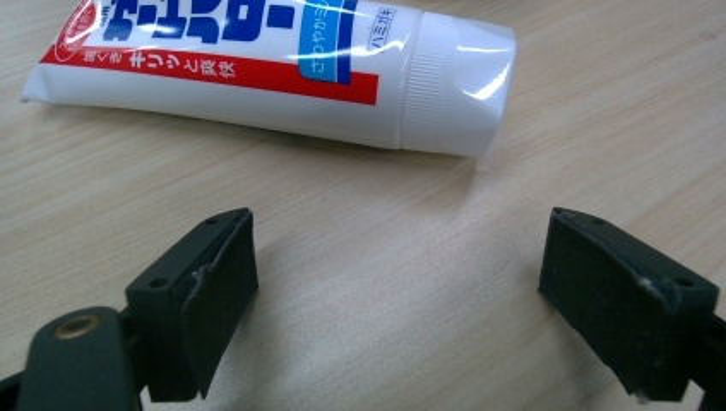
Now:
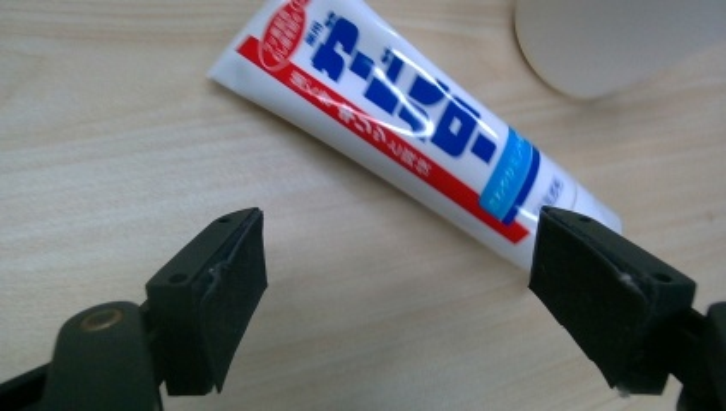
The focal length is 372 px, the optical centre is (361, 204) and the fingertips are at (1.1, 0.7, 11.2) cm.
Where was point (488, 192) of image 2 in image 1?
[305, 57]
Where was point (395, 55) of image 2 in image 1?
out of view
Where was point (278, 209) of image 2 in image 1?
[118, 198]
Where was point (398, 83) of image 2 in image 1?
[180, 9]
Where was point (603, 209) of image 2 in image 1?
[469, 27]
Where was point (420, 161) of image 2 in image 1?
[221, 65]
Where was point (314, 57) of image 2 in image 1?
[104, 32]
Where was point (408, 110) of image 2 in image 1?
[194, 25]
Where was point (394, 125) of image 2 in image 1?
[184, 45]
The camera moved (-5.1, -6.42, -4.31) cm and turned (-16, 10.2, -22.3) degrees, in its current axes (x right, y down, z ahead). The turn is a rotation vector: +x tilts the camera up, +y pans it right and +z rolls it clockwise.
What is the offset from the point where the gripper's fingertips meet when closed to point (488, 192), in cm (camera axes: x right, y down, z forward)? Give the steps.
In image 1: (305, 57)
Lens distortion: small
With the camera's turn undone = (305, 57) rotated by (16, -10.2, 22.3) degrees = (317, -115)
Disparity in y = -115 - 192 = -307 px
Pixels from centre = -115 - 204 = -319 px
Depth = (focal length * move down - pixels from centre * move ahead) / disparity = (372 * (-6.42) - (-319) * (-4.31)) / (-307) = (-2388.24 - 1374.89) / (-307) = -3763.13 / (-307) = 12.3 cm
Right of the camera = (x - centre x) * depth / focal length = (488 - 361) * 12.3 / 372 = 4.2 cm
Down from the camera = (y - centre y) * depth / focal length = (192 - 204) * 12.3 / 372 = -0.4 cm
Offset = (right, down, depth) - fingertips = (4.2, -0.4, 12.3) - (1.1, 0.7, 11.2) = (3.1, -1.1, 1.1) cm
Is that point where the fingertips would close? maybe
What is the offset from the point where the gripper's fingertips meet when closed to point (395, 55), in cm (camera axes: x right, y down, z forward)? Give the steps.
In image 1: out of view, so can't triangulate
Depth by eye ≈ 12.1 cm
Right of the camera = (x - centre x) * depth / focal length = (395 - 361) * 12.1 / 372 = 1.1 cm
Down from the camera = (y - centre y) * depth / focal length = (55 - 204) * 12.1 / 372 = -4.8 cm
Offset = (right, down, depth) - fingertips = (1.1, -4.8, 12.1) - (1.1, 0.7, 11.2) = (0.0, -5.5, 0.9) cm
Is that point where the fingertips would close? no
